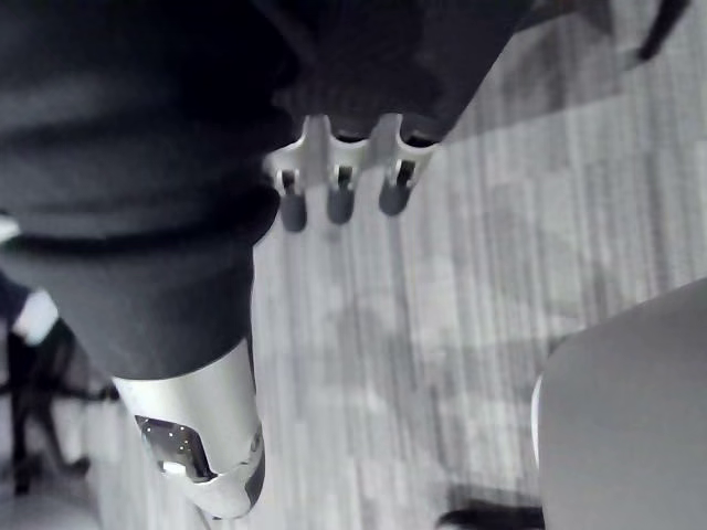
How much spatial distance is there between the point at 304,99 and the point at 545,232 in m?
0.520

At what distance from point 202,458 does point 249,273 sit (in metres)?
0.043

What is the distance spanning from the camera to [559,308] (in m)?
0.478

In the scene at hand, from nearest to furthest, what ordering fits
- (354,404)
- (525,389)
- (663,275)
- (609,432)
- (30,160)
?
(30,160), (609,432), (663,275), (525,389), (354,404)

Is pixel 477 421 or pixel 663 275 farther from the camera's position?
pixel 477 421

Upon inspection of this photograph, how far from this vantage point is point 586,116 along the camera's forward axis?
461 mm

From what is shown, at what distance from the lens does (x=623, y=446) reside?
0.086 meters

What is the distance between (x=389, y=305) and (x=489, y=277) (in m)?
0.180

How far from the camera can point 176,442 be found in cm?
7.1

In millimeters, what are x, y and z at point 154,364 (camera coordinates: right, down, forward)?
(-36, 17, 64)

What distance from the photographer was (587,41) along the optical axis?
46.5 centimetres

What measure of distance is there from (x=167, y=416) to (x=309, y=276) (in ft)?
2.125

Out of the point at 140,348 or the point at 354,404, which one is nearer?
the point at 140,348

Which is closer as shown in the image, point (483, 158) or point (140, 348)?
point (140, 348)

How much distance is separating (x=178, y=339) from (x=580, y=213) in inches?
21.56

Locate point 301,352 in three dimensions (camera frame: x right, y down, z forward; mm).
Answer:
(-93, 163, 723)

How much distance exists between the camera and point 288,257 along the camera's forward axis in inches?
29.40

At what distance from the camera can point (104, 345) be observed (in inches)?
2.40

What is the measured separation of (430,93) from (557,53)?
0.582m

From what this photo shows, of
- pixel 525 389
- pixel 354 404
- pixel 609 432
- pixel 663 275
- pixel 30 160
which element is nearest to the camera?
pixel 30 160

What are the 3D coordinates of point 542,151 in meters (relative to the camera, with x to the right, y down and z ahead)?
(0.291, -0.185, 0.487)

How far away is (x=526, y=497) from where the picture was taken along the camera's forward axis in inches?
19.50

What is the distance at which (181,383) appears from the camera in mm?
66
